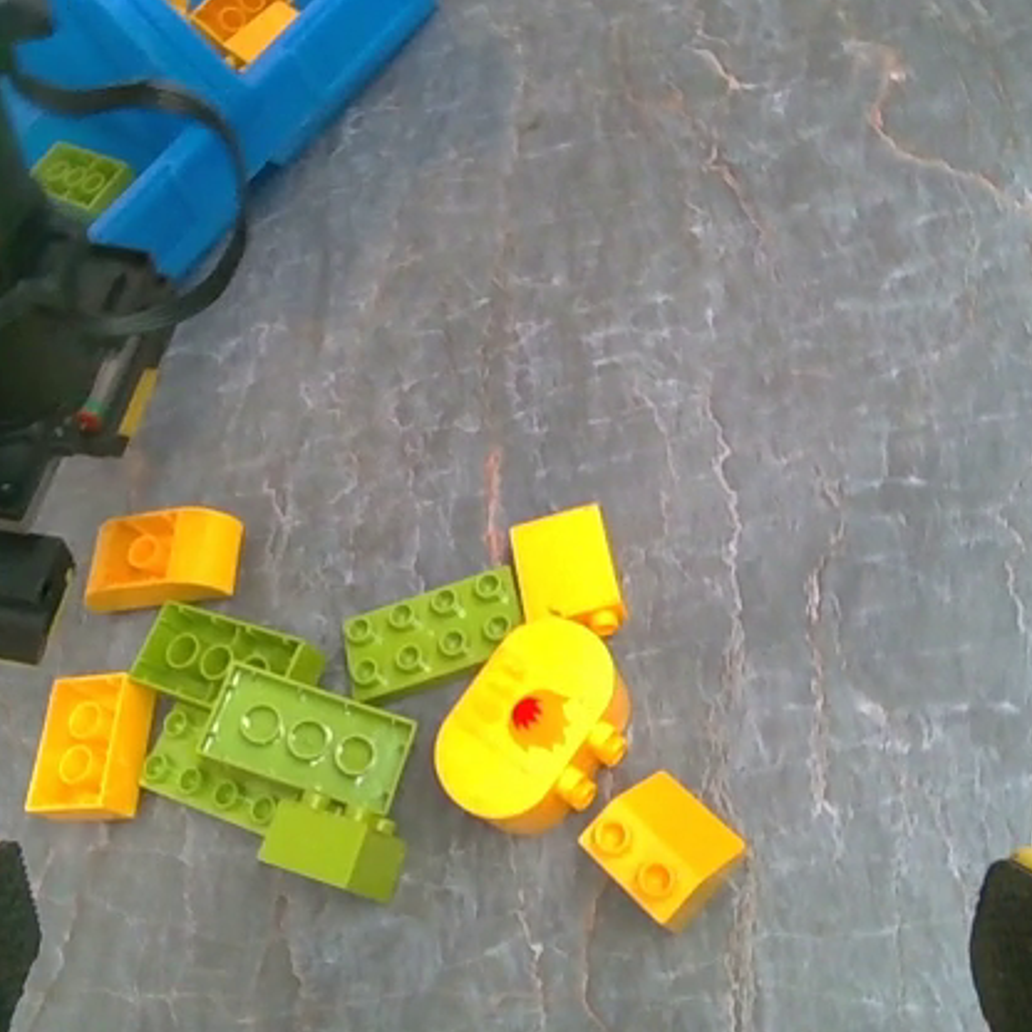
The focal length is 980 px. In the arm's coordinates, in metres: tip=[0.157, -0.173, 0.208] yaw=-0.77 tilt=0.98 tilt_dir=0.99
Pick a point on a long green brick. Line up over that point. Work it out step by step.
Long green brick: at (308, 738)
Going straight down, the gripper lands at: (719, 1001)
Offset right in the picture ~ -0.120 m
Offset up in the picture ~ 0.078 m
Picture right, in the arm's axes = (cos(yaw), sin(yaw)) = (cos(-0.77), sin(-0.77)) = (0.718, -0.696)
Picture up, in the arm's axes = (-sin(yaw), cos(yaw)) = (0.696, 0.718)
Move = offset right * picture right + offset up * picture up = -0.120 * (0.718, -0.696) + 0.078 * (0.696, 0.718) = (-0.032, 0.140) m
Goal = tip + move = (0.157, -0.173) + (-0.032, 0.140) = (0.125, -0.033) m
Distance to move = sqrt((-0.032)**2 + 0.140**2) = 0.144 m
Lined up to begin with (within 0.02 m)? 0.144 >= 0.02, so no
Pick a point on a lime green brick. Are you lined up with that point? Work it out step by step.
Lime green brick: at (346, 849)
Going straight down, the gripper lands at: (719, 1001)
Offset right in the picture ~ -0.100 m
Offset up in the picture ~ 0.040 m
Picture right, in the arm's axes = (cos(yaw), sin(yaw)) = (cos(-0.77), sin(-0.77)) = (0.718, -0.696)
Picture up, in the arm's axes = (-sin(yaw), cos(yaw)) = (0.696, 0.718)
Move = offset right * picture right + offset up * picture up = -0.100 * (0.718, -0.696) + 0.040 * (0.696, 0.718) = (-0.044, 0.098) m
Goal = tip + move = (0.157, -0.173) + (-0.044, 0.098) = (0.113, -0.075) m
Distance to move = sqrt((-0.044)**2 + 0.098**2) = 0.107 m
Lined up (within 0.02 m)? 0.107 >= 0.02, so no
